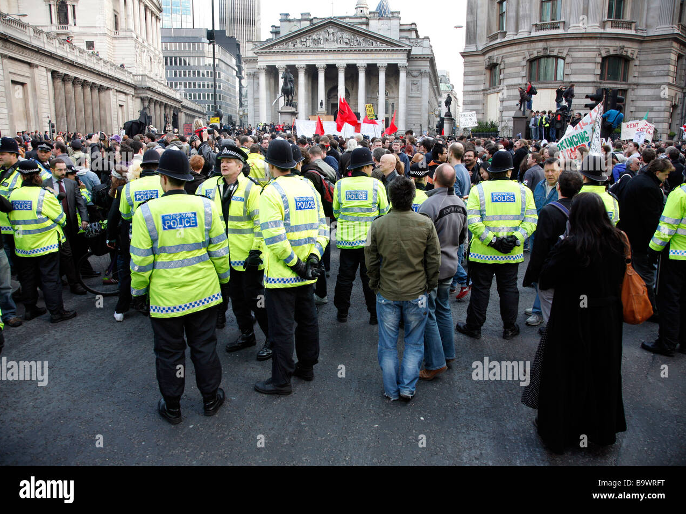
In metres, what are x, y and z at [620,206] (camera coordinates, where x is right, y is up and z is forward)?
(3.83, 0.70, 6.66)

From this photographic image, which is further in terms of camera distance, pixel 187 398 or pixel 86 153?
pixel 86 153

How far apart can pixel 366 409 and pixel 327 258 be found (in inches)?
167

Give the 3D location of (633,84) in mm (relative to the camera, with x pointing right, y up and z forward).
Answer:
(21912, 13029, 36380)

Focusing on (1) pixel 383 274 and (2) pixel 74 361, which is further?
(2) pixel 74 361

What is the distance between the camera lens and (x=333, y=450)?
12.1ft

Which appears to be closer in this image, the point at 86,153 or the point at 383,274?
the point at 383,274

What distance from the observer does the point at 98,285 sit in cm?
809

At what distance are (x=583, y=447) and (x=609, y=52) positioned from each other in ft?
131

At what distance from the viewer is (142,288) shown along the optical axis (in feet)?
13.0

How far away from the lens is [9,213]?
6.18m

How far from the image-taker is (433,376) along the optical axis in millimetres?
4877

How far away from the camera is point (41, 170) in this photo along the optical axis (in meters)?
6.69

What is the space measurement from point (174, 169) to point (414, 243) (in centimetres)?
210

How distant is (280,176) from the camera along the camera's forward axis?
4.58 meters

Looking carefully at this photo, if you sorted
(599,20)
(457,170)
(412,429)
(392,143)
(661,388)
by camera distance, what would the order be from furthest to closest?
(599,20) → (392,143) → (457,170) → (661,388) → (412,429)

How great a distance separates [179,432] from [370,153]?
399 cm

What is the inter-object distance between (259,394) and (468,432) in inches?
76.4

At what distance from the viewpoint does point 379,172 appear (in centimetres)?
681

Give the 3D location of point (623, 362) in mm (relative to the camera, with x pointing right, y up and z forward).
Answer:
(3087, -1158, 5302)

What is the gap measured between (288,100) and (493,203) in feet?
95.3

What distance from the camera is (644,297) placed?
11.8 ft

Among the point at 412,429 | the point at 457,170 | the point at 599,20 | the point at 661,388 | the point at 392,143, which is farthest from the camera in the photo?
the point at 599,20
